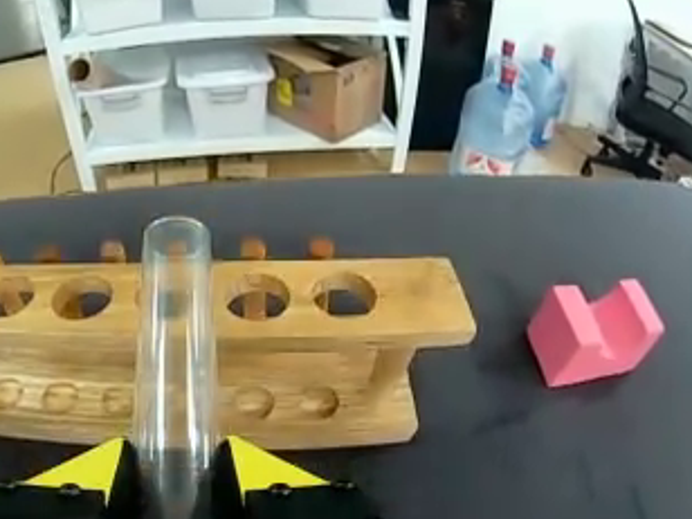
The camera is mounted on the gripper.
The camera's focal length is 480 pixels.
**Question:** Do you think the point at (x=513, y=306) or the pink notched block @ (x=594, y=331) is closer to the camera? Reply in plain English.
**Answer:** The pink notched block @ (x=594, y=331), it seems.

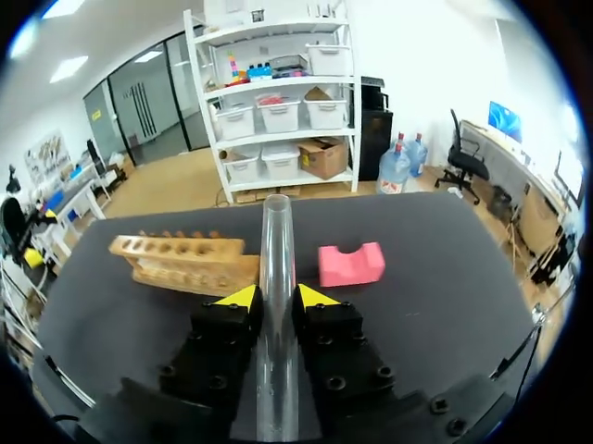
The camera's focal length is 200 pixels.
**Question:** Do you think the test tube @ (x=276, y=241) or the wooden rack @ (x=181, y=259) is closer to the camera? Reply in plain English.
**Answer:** The test tube, it seems.

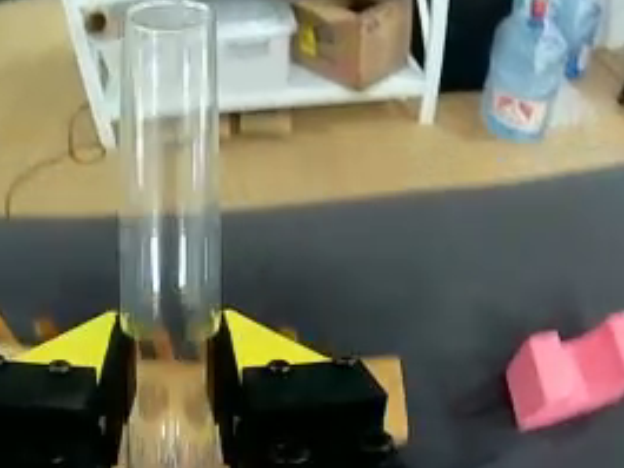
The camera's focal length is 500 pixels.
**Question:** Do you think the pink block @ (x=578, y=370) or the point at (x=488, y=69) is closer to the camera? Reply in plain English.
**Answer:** The pink block @ (x=578, y=370), it seems.

